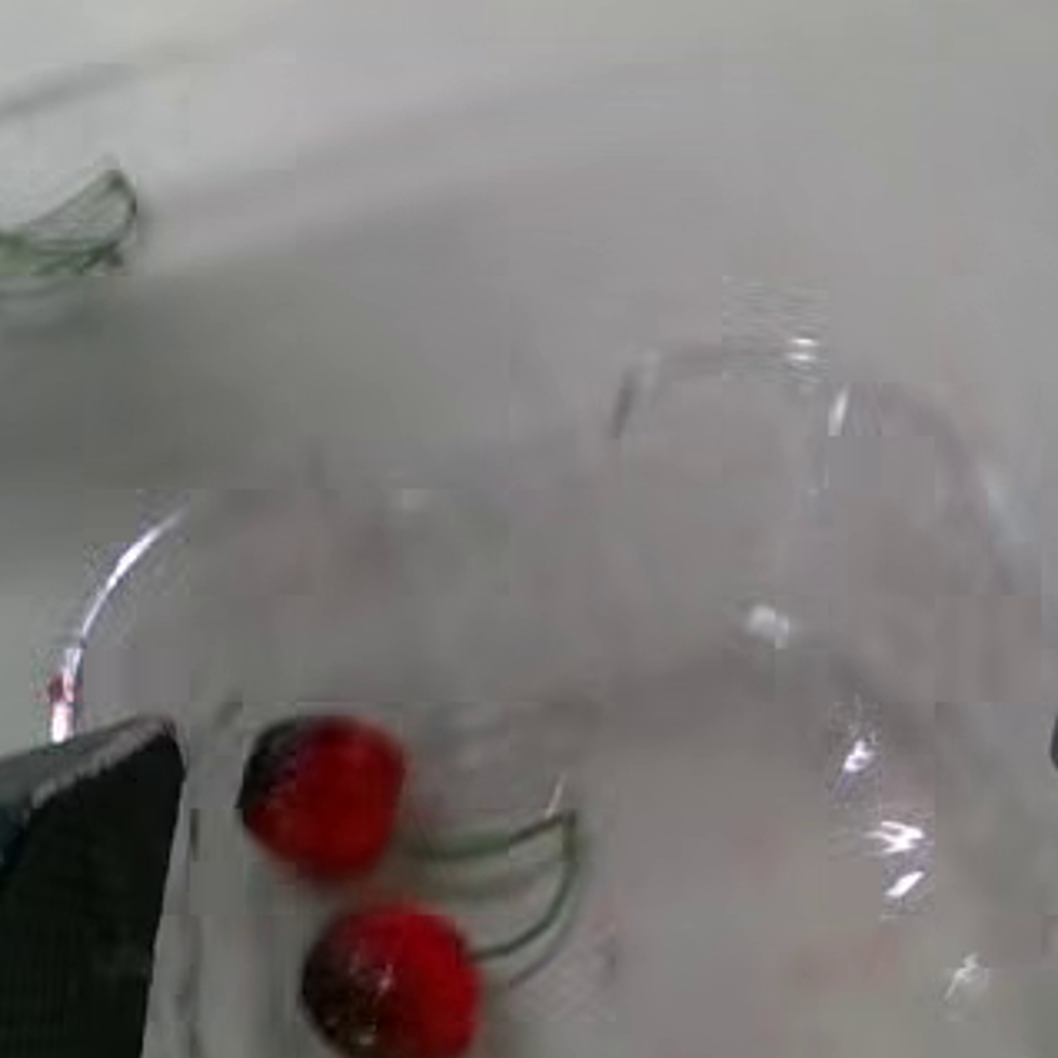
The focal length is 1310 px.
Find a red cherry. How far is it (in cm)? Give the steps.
Position in the image: (387, 973)
Edges: (302, 971), (480, 996)
Size in pixels = sqrt((480 - 302)^2 + (996 - 971)^2) = 180 px
Physical size ≈ 3.3 cm
Distance from the camera = focal length * physical size / size in pixels = 1310 * 3.3 / 180 = 24.0 cm
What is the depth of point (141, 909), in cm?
9.0
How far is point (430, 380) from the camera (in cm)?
32.3
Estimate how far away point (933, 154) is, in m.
0.346
